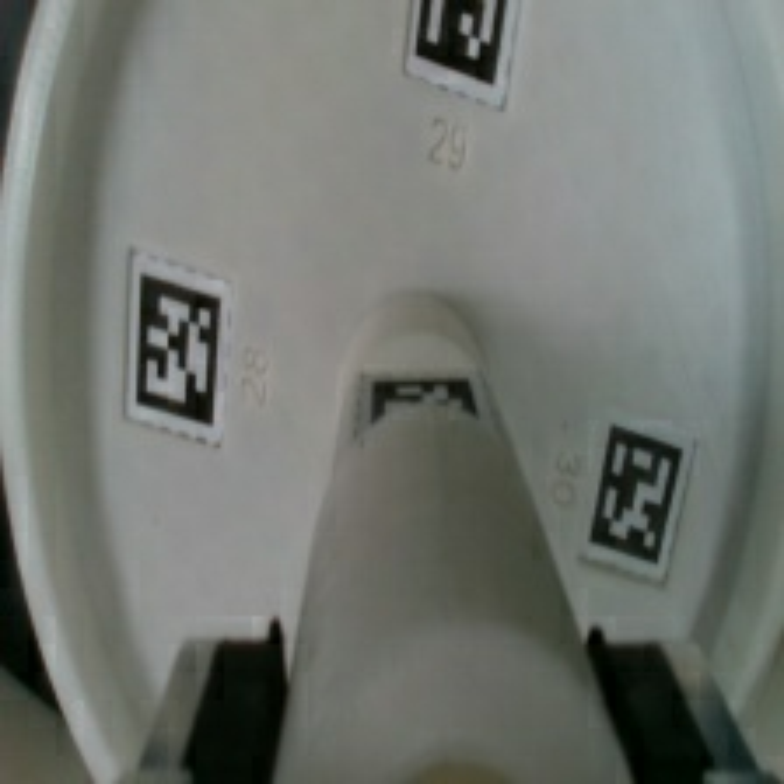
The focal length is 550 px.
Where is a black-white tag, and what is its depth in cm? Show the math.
Location: (180, 316)
Edge pixels: (132, 345), (230, 348)
Size in pixels = √((230 − 132)² + (348 − 345)²) = 98 px
Real size ≈ 2.5 cm
Distance from the camera = focal length × real size / size in pixels = 550 × 2.5 / 98 = 14.0 cm
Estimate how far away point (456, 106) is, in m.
0.14
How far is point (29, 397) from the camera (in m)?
0.14
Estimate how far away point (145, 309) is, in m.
0.14
